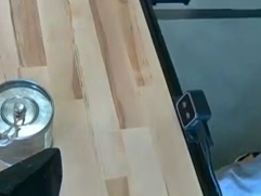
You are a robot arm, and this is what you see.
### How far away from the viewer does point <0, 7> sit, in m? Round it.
0.58 metres

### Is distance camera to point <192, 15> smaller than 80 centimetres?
no

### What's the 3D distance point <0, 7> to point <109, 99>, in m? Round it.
0.24 metres

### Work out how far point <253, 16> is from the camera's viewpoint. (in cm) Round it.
208 centimetres

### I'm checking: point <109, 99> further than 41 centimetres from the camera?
yes

